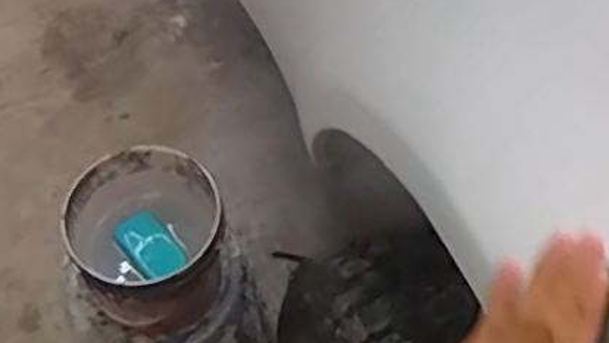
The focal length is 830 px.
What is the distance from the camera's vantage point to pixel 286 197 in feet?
6.290

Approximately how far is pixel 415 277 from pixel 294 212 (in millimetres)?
978

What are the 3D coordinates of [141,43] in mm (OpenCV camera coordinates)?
(-432, -341, 2173)

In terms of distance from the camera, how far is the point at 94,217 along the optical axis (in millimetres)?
1142

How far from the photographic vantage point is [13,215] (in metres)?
1.867

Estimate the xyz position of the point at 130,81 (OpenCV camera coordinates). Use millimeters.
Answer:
(-447, -230, 2094)

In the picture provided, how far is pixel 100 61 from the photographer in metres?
2.121

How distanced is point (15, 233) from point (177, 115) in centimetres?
48.4

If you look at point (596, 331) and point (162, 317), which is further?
point (162, 317)

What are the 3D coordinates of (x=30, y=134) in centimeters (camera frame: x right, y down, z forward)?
(-67.1, -9.0, 198.8)

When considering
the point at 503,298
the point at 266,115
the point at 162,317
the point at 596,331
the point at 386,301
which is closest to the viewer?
the point at 596,331

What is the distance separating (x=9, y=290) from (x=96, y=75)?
61.3 cm

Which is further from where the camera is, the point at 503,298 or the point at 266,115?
the point at 266,115

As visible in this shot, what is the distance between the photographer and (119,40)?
2.156 meters

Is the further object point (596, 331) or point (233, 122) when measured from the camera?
point (233, 122)

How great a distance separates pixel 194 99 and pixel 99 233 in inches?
37.58

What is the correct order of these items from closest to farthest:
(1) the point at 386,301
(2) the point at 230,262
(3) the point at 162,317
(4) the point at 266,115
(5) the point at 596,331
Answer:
(5) the point at 596,331 → (1) the point at 386,301 → (3) the point at 162,317 → (2) the point at 230,262 → (4) the point at 266,115

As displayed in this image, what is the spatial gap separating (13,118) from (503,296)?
1746mm

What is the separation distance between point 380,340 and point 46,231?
120.1 cm

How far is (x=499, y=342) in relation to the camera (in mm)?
519

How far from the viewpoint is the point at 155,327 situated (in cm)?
111.6

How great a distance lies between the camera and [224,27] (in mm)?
2201

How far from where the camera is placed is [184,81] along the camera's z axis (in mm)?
2100
